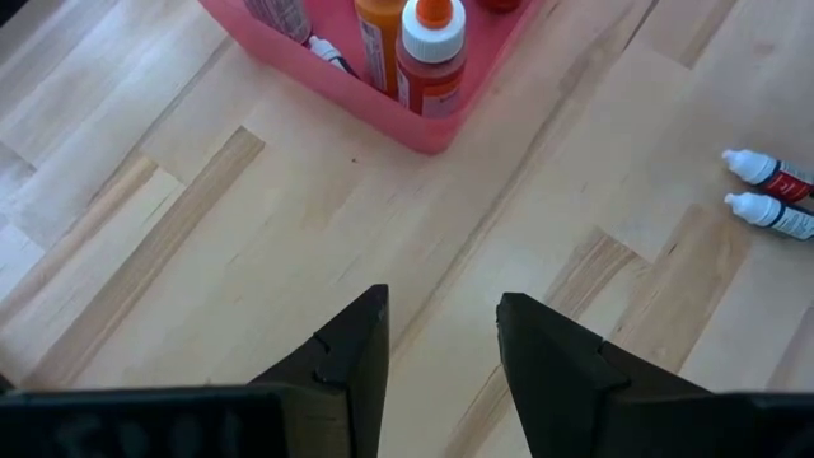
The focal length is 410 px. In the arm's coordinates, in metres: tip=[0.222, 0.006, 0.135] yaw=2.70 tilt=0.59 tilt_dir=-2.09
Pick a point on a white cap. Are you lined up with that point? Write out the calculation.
White cap: at (434, 45)
Spot straight below the gripper: (416, 321)
Offset right in the image: about 0.002 m
Offset up in the image: about 0.109 m
Image right, in the arm's axes = (cos(yaw), sin(yaw)) = (cos(2.70), sin(2.70)) = (-0.904, 0.427)
Image up, in the arm's axes = (-sin(yaw), cos(yaw)) = (-0.427, -0.904)
Move = offset right * image right + offset up * image up = 0.002 * (-0.904, 0.427) + 0.109 * (-0.427, -0.904) = (-0.048, -0.098) m
New position = tip + move = (0.222, 0.006) + (-0.048, -0.098) = (0.174, -0.092) m
Length of the move = sqrt((-0.048)^2 + (-0.098)^2) = 0.109 m
Lined up (within 0.02 m)? 0.109 >= 0.02, so no
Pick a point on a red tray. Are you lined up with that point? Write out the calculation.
Red tray: at (425, 134)
Spot straight below the gripper: (416, 321)
Offset right in the image: about 0.003 m
Offset up in the image: about 0.100 m
Image right, in the arm's axes = (cos(yaw), sin(yaw)) = (cos(2.70), sin(2.70)) = (-0.904, 0.427)
Image up, in the arm's axes = (-sin(yaw), cos(yaw)) = (-0.427, -0.904)
Move = offset right * image right + offset up * image up = 0.003 * (-0.904, 0.427) + 0.100 * (-0.427, -0.904) = (-0.045, -0.089) m
New position = tip + move = (0.222, 0.006) + (-0.045, -0.089) = (0.177, -0.083) m
Length of the move = sqrt((-0.045)^2 + (-0.089)^2) = 0.100 m
Lined up (within 0.02 m)? 0.100 >= 0.02, so no
